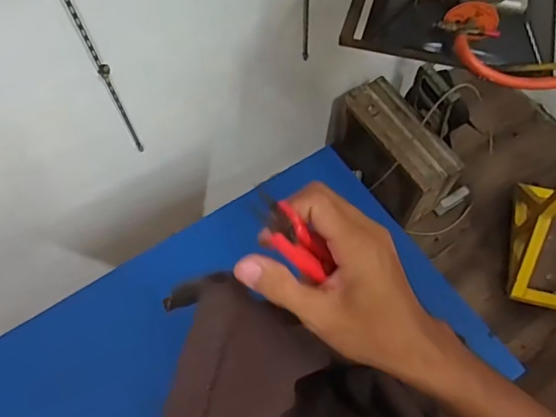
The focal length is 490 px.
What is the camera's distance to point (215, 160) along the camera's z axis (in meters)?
1.50

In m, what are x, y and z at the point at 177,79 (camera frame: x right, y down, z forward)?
(-0.245, -0.317, 1.197)

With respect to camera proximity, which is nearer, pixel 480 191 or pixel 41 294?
pixel 41 294

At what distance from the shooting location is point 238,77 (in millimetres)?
1308

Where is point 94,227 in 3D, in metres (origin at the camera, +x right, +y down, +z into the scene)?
(-0.521, 0.053, 1.385)

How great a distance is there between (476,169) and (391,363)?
4.731 ft

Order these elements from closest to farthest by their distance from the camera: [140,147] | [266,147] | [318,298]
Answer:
1. [318,298]
2. [140,147]
3. [266,147]

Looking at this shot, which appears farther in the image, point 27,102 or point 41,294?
point 41,294

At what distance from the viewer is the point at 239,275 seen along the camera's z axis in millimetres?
286

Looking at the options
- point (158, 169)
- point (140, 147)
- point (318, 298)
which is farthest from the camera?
point (158, 169)

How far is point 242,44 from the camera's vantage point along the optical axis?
1.22 metres

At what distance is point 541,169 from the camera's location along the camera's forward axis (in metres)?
1.88

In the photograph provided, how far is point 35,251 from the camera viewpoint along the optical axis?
51.47 inches

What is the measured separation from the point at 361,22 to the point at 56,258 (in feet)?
3.39

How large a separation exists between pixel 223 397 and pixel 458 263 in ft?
4.93

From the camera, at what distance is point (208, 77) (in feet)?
4.10

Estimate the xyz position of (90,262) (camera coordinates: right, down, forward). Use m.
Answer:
(-0.559, 0.161, 1.460)

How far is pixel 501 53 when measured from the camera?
82.5cm

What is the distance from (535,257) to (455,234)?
26.0 centimetres

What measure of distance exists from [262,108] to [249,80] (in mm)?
120

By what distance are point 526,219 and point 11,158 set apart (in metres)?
1.43

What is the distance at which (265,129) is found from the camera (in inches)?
59.61

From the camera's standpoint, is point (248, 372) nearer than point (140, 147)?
Yes
